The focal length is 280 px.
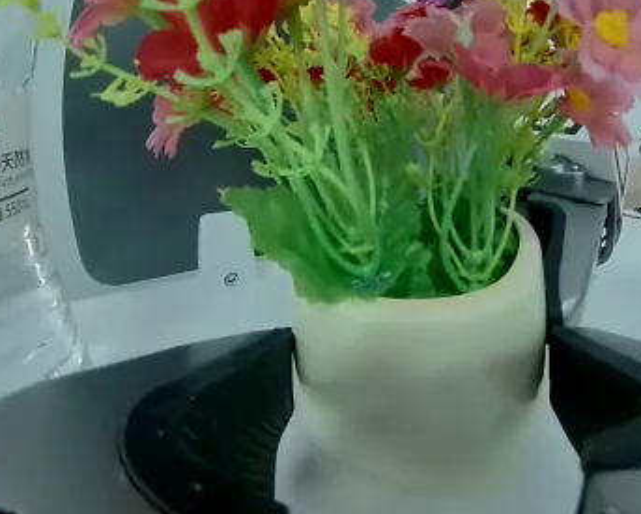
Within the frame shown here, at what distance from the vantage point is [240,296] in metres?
0.20

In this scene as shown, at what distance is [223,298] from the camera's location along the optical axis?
7.90 inches

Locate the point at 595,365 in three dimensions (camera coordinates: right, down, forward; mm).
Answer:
(60, 30, 45)

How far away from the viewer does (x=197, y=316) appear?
7.40 inches

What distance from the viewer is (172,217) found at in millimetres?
186

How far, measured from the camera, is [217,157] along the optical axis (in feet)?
0.60

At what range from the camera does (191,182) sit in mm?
182

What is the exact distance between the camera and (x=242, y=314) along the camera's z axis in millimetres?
193

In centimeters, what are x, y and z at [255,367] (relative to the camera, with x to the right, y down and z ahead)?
(-1.7, 2.7, 7.3)

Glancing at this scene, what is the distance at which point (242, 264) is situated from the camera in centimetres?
21.0

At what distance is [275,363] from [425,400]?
0.130 ft

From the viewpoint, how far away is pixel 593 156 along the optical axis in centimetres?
10.6

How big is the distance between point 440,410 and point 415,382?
1.0 centimetres

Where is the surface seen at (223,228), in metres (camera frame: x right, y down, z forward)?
(-0.066, -0.017, 0.199)

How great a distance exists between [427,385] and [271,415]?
4.5 cm
